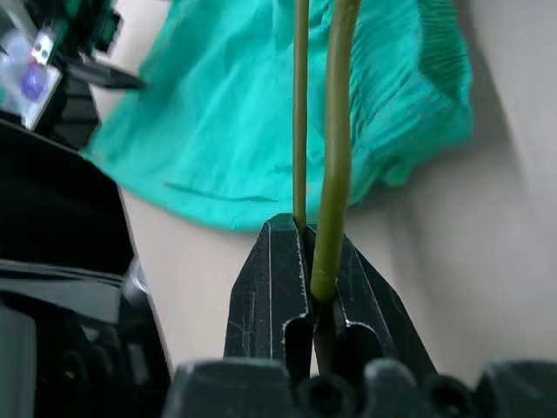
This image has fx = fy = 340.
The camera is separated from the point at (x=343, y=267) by 3 inches.
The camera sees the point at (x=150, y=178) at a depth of 10 inches.
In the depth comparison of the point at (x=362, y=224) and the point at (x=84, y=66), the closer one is the point at (x=362, y=224).
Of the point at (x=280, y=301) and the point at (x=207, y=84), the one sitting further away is the point at (x=207, y=84).
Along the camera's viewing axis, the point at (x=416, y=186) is 5 inches out.
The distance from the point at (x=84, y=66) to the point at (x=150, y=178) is 4 inches.
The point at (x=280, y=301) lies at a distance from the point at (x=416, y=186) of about 4 inches.
